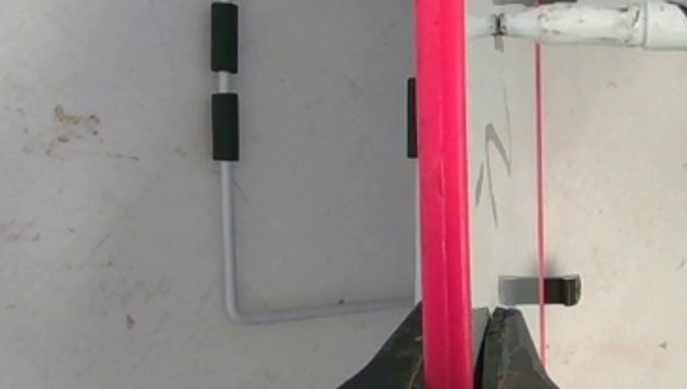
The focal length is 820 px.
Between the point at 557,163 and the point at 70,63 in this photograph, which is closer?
the point at 70,63

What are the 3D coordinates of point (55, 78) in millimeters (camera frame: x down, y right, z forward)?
(-40, -99, 312)

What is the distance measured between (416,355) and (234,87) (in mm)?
243

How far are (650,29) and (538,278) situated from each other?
9.96 inches

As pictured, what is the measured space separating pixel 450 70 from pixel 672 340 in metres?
0.415

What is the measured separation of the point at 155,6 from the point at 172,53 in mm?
18

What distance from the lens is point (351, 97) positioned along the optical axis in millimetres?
363

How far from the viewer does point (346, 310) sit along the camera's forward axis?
0.362 metres

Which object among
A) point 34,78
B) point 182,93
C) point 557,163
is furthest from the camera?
point 557,163

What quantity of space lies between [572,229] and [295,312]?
0.159 m

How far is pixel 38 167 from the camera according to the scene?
1.014 ft

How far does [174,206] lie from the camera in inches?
12.99

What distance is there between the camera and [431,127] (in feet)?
0.321

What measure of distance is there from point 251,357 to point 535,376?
0.253m

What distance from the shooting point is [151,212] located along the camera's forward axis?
1.070ft

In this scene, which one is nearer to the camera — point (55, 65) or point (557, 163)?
point (55, 65)

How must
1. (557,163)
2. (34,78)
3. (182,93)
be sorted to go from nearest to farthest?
(34,78)
(182,93)
(557,163)

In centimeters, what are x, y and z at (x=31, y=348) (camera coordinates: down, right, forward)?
(5.4, -10.7, 30.8)

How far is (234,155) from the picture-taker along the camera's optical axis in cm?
33.9

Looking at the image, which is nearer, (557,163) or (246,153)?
(246,153)

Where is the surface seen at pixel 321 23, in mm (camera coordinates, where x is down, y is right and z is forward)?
(-72, -7, 357)

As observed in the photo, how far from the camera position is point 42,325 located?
30.9 cm

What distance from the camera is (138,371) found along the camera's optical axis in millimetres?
324
